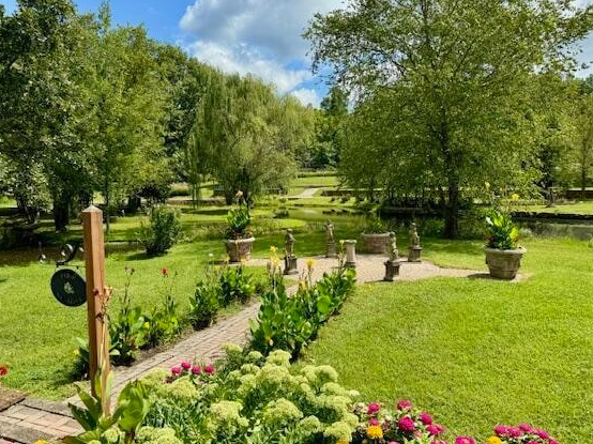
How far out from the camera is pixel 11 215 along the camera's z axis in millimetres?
28623

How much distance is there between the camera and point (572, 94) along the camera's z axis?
14940mm

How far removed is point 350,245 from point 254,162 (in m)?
15.7

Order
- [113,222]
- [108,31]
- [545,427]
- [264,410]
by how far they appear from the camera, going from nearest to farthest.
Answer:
[264,410]
[545,427]
[108,31]
[113,222]

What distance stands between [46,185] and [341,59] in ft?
34.2

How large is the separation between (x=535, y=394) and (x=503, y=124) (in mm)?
11340

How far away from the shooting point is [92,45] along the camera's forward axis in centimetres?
1814

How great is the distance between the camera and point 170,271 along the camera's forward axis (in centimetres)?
1051

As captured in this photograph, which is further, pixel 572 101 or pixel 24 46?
pixel 572 101

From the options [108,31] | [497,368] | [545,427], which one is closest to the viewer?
[545,427]

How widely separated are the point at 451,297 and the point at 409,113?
875 centimetres

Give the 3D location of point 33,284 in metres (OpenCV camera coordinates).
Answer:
(-5.75, 1.36, 9.91)

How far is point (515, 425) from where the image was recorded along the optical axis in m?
4.02

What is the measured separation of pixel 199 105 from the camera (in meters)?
26.2

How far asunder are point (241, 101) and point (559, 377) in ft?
74.4

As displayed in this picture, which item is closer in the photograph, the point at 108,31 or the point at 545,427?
the point at 545,427

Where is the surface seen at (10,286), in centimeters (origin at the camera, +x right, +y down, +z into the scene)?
(-622, 139, 984)

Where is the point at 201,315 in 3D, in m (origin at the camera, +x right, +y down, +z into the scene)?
(-1.37, 1.34, 6.55)

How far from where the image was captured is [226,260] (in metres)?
7.30

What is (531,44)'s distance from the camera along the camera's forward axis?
44.3 ft

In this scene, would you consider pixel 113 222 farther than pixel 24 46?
Yes

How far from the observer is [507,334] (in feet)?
19.0

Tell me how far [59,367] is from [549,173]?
3001 cm
